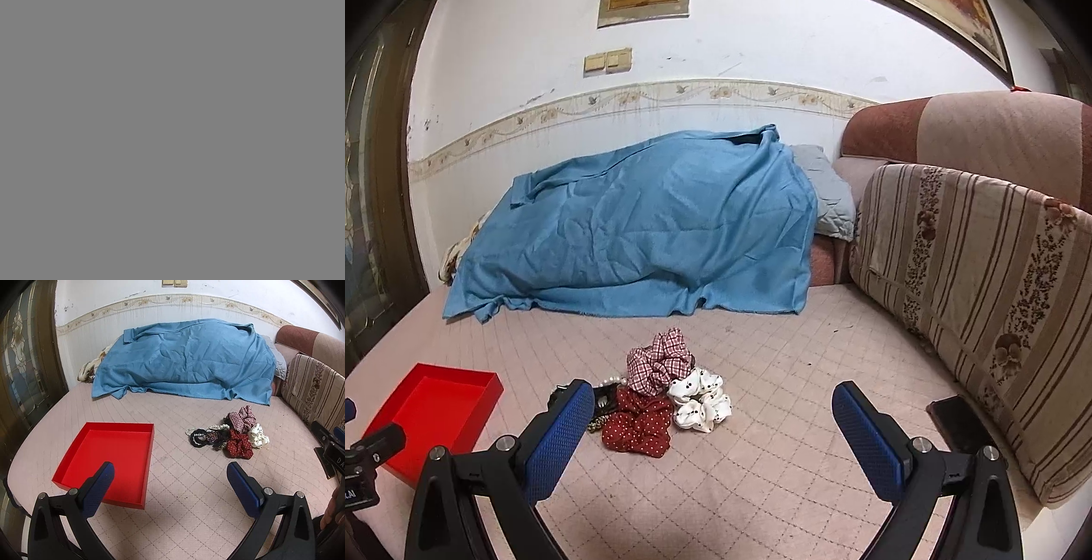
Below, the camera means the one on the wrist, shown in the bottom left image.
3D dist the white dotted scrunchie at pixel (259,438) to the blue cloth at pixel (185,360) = 443 millimeters
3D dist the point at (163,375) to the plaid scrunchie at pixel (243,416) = 399 millimeters
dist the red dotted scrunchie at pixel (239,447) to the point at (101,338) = 1114 millimeters
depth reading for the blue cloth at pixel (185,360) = 546 millimeters
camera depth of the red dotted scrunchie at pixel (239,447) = 329 millimeters
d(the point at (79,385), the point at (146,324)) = 622 millimeters
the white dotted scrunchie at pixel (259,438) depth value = 329 millimeters
